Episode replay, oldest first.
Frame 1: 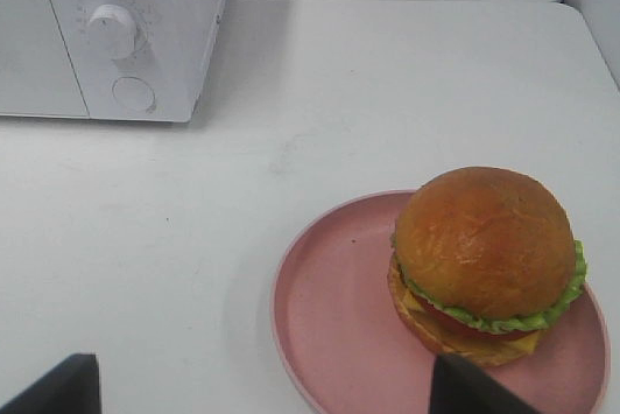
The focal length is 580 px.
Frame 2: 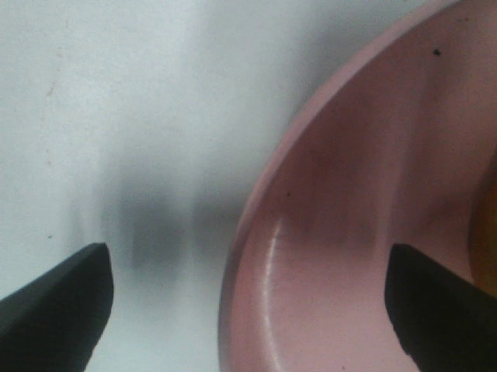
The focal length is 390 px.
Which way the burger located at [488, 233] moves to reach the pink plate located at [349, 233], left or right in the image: left.
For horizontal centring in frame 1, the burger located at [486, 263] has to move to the left.
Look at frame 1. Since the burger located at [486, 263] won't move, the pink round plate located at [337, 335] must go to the right in the image to meet it.
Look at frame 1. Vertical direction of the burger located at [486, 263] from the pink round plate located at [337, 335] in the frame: up
